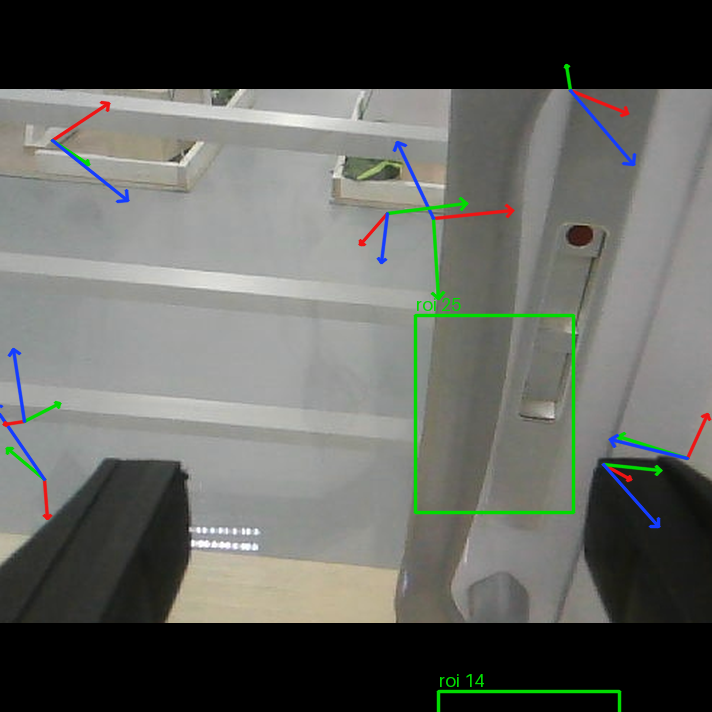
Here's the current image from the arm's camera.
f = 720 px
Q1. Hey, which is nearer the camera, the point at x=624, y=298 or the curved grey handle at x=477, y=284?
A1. the curved grey handle at x=477, y=284

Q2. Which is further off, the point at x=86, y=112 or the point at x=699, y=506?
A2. the point at x=86, y=112

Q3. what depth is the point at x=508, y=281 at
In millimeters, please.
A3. approximately 217 mm

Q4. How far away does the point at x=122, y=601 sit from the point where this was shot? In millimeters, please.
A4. approximately 91 mm

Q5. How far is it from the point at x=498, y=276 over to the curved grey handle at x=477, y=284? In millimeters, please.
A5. approximately 6 mm

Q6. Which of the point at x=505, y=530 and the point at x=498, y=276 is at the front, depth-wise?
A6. the point at x=498, y=276

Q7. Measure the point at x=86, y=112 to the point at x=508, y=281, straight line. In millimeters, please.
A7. approximately 171 mm

